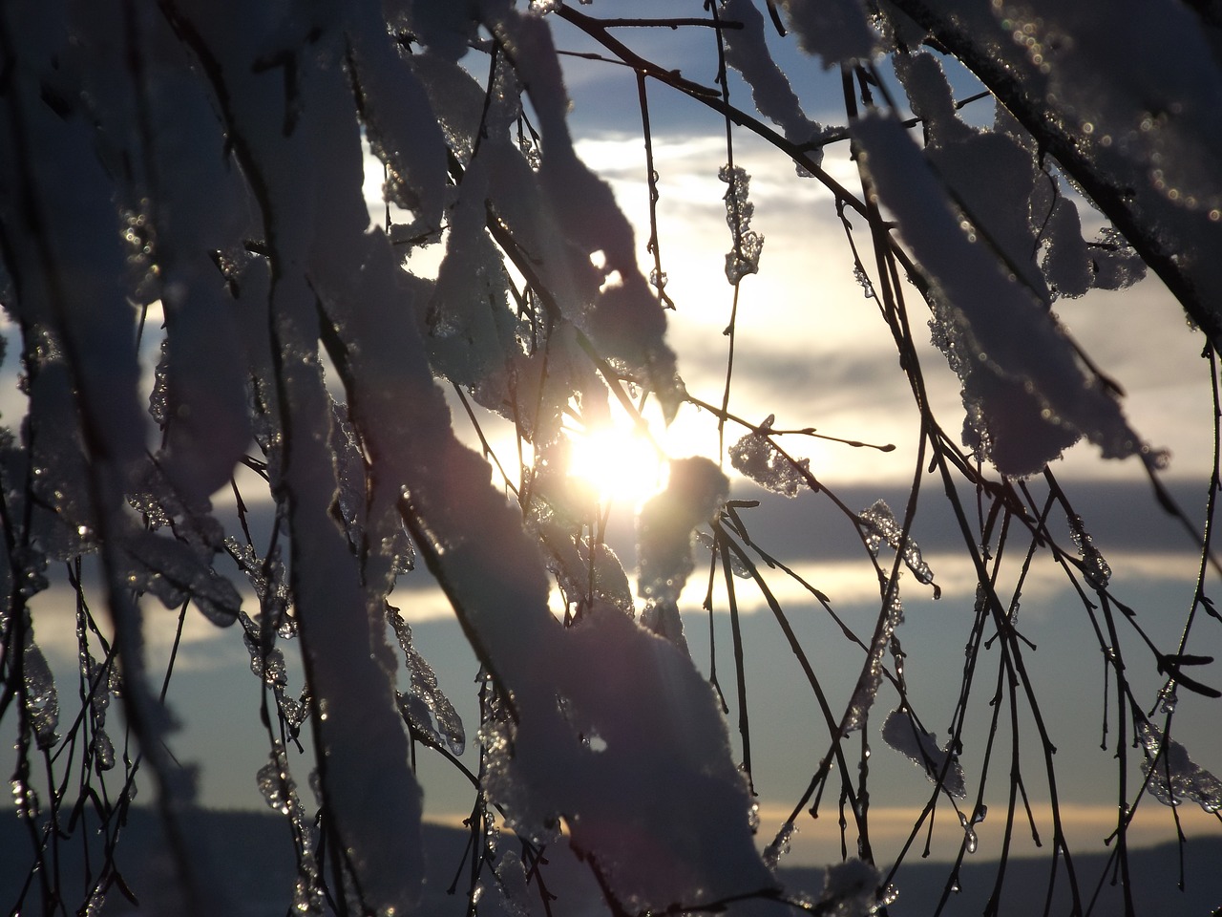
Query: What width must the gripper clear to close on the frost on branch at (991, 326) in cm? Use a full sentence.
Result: The frost on branch at (991, 326) has a width of 4.5 cm.
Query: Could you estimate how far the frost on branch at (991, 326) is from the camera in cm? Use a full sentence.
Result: Measured from the camera, the frost on branch at (991, 326) is 51.1 cm away.
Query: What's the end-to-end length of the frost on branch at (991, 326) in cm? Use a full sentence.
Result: Judging from the image, the frost on branch at (991, 326) is about 18.0 cm long.
